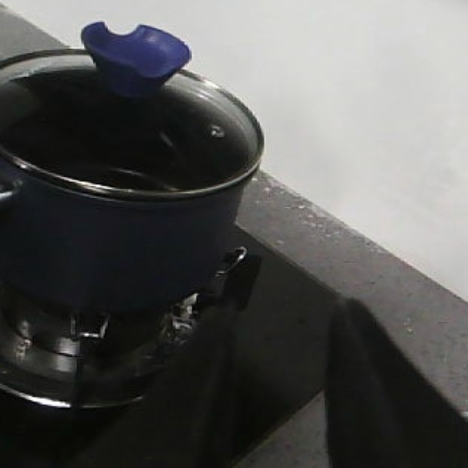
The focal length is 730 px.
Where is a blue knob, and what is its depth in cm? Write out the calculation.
Pixel: (135, 59)
Edges: (93, 58), (184, 64)
Size in the image = √((184 − 93)² + (64 − 58)²) = 91 px
Real size ≈ 4.9 cm
Depth = focal length × real size ÷ size in the image = 730 × 4.9 ÷ 91 = 39.3 cm
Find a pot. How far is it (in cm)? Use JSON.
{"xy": [101, 228], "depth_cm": 36.2}
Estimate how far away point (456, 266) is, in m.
0.612
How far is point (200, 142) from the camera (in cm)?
43.0
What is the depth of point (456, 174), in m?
0.590
